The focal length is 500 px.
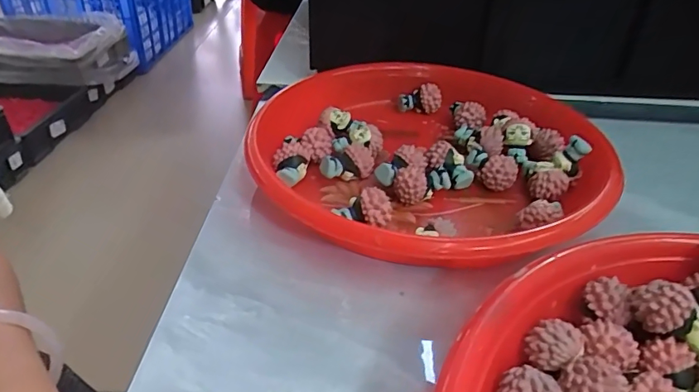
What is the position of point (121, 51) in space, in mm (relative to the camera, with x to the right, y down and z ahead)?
(-1083, -686, 2367)

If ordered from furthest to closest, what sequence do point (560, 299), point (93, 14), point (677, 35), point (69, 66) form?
point (93, 14), point (69, 66), point (677, 35), point (560, 299)

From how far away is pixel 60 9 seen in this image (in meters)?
2.344

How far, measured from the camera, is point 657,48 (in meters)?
0.354

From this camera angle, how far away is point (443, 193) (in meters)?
0.268

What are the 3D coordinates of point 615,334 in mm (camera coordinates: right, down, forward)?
(94, 49, 177)

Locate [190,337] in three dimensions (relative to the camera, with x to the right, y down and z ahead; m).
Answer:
(-0.062, 0.055, 0.193)

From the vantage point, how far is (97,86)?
2091 mm

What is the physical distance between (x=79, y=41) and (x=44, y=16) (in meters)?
0.275

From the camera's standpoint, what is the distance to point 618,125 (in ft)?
1.185

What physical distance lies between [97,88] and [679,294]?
2.291 metres

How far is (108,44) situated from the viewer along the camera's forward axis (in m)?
2.264

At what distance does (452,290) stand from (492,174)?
77mm

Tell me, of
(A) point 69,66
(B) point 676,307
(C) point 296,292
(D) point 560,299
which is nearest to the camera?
(B) point 676,307

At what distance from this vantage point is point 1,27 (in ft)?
7.662

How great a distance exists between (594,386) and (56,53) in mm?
2382

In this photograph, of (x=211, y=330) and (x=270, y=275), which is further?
(x=270, y=275)

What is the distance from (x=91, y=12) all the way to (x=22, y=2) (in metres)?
0.367

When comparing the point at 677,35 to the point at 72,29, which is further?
the point at 72,29

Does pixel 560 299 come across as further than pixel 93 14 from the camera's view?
No

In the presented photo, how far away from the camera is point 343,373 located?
0.599ft

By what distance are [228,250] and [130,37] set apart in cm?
253.7

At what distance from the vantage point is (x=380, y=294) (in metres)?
0.215
